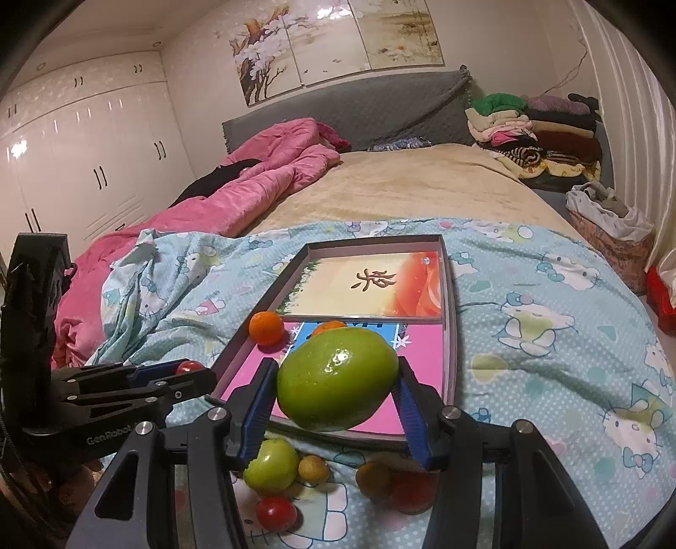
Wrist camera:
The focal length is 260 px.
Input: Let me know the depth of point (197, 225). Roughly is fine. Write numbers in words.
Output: fifty-nine centimetres
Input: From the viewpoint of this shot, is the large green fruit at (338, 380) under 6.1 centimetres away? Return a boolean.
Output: false
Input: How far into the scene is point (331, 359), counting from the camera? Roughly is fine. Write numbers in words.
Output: ten centimetres
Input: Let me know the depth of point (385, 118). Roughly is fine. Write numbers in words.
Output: one hundred fifty-six centimetres
